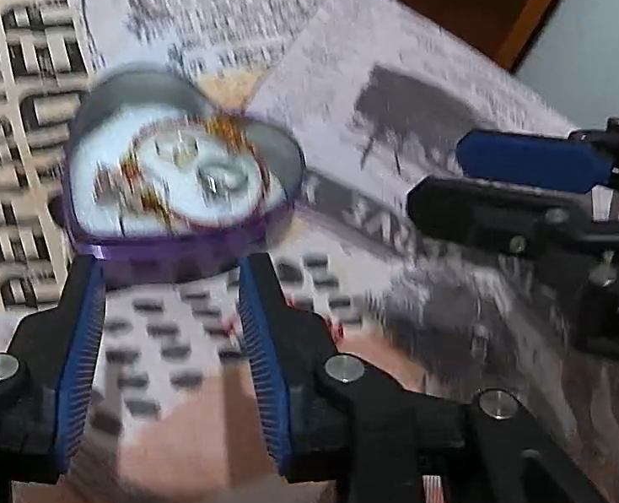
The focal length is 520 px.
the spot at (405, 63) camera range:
13 inches.
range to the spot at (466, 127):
12 inches.
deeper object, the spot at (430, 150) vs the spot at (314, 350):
The spot at (430, 150).
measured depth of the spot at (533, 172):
7 inches.
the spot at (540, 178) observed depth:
7 inches.
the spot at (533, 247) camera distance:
5 inches.
